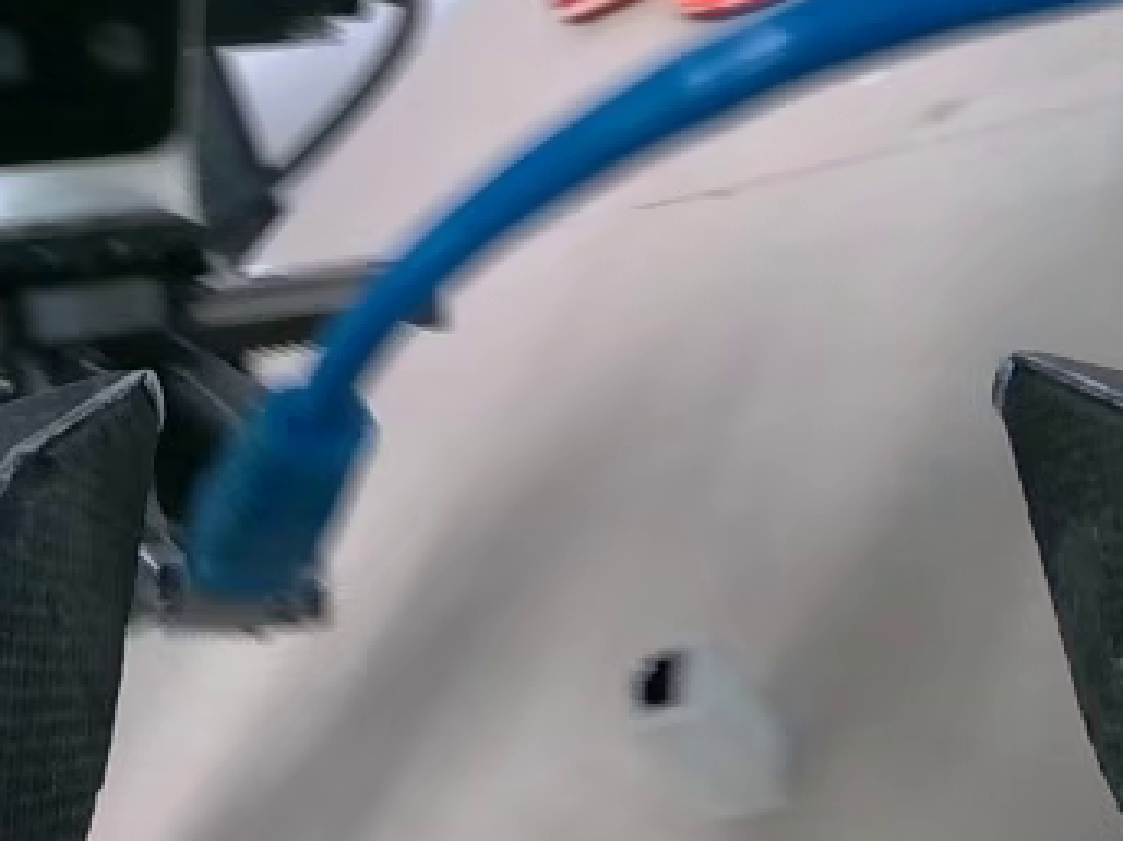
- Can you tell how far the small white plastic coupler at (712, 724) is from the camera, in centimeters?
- approx. 23.7 cm
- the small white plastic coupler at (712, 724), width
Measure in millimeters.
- approx. 22 mm
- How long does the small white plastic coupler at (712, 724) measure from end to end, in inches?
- approx. 1.4 in
